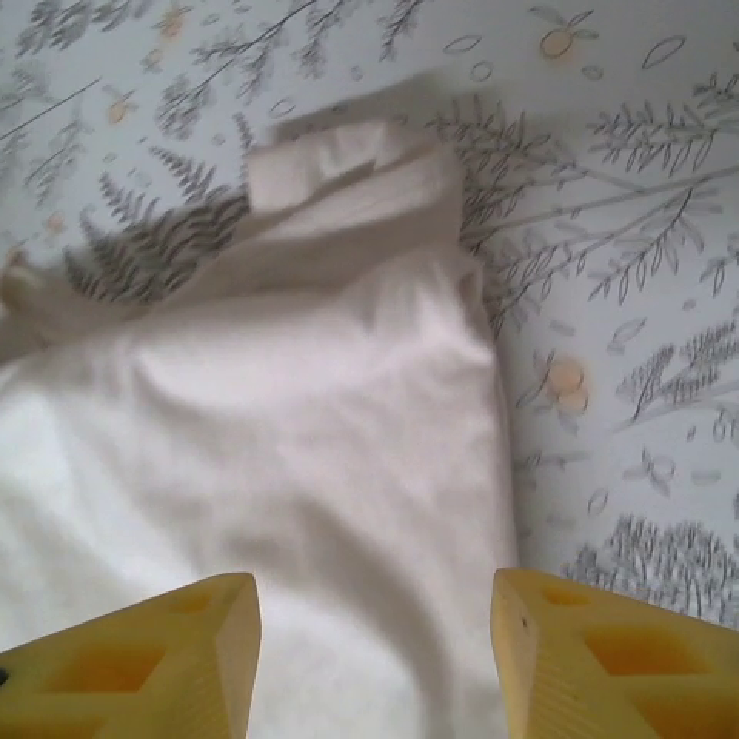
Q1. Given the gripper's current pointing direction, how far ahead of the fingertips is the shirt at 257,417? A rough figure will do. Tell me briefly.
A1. Looking down the gripper's axis, the fingertips are behind the shirt at 257,417 by 8cm.

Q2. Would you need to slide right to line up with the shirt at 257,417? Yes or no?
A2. no

